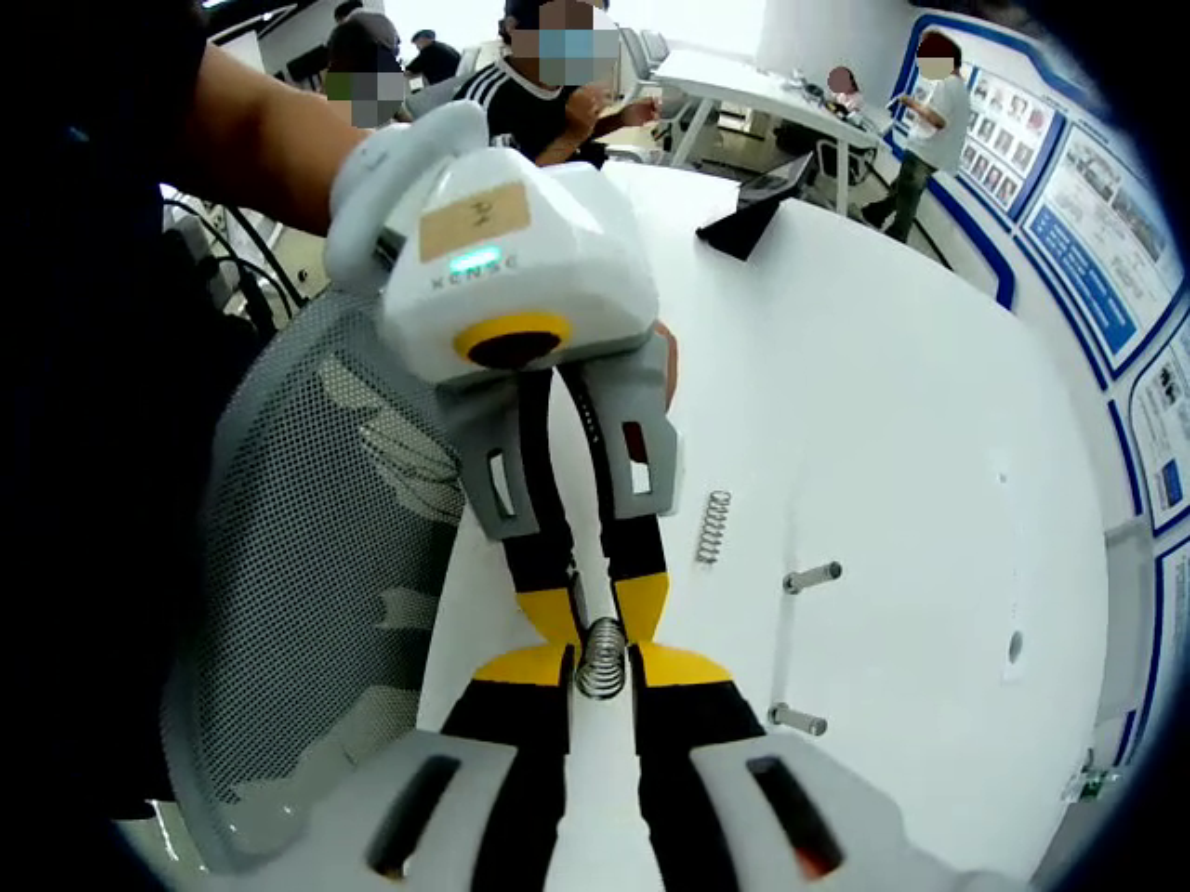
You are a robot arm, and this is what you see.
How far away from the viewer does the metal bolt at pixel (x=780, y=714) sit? ~202 mm
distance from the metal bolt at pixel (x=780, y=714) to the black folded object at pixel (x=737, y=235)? ~501 mm
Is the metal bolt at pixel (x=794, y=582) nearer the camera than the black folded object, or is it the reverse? the metal bolt
